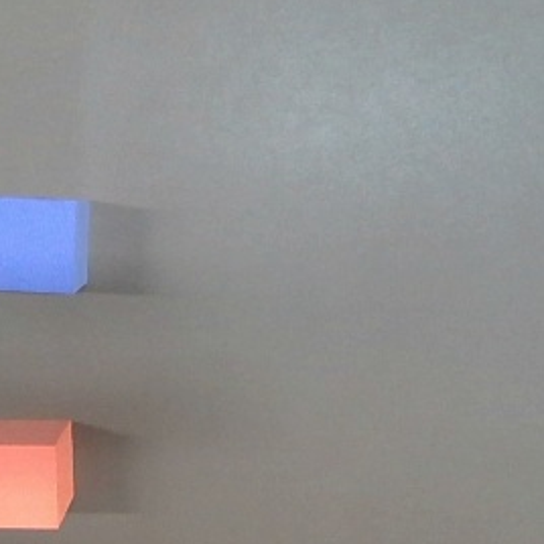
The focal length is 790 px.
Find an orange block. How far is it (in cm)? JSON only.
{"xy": [21, 476], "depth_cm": 53.4}
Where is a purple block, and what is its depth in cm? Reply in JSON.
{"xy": [35, 244], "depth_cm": 50.2}
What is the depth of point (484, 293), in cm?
56.0
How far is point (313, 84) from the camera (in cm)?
53.5
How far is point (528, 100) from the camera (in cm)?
53.4
